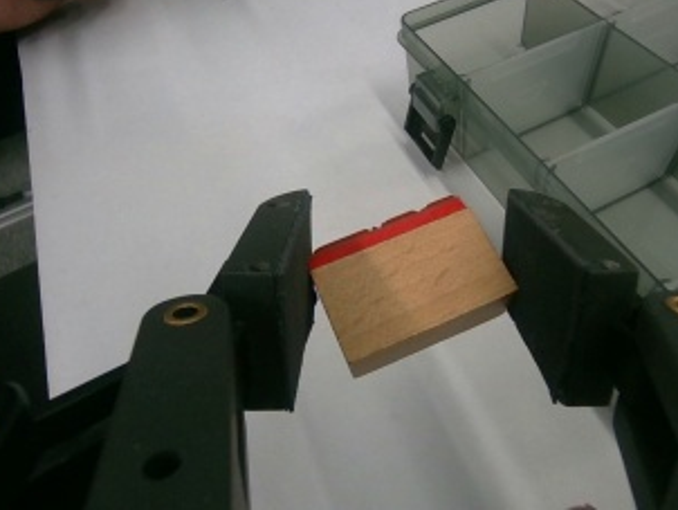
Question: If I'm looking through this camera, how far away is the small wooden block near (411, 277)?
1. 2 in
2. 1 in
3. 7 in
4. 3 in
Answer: 4

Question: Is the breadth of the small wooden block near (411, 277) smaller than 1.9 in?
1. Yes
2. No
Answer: 1

